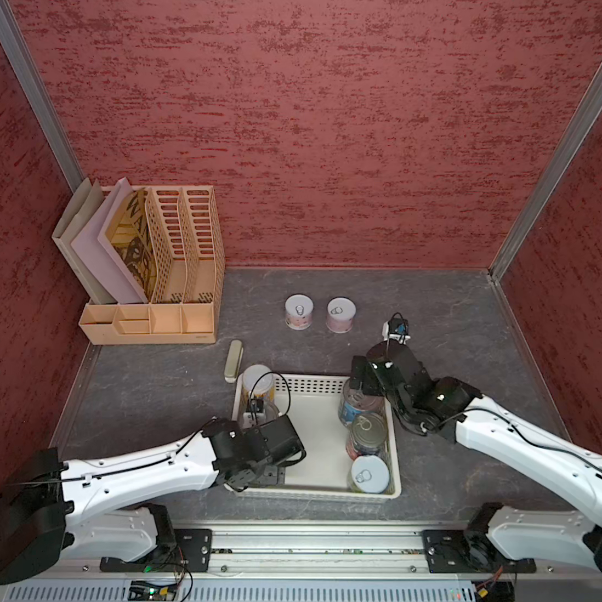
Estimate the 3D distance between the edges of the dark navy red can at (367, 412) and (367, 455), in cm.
8.3
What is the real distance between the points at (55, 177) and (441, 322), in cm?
105.9
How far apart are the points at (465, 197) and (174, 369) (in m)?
0.895
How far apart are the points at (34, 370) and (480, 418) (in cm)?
88.7
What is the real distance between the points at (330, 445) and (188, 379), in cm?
38.2
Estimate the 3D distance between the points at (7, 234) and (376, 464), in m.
0.869
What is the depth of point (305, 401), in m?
0.944
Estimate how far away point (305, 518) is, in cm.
79.4
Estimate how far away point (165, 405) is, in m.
0.950
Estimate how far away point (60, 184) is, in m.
0.974
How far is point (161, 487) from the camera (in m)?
0.487
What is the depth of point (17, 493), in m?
0.433
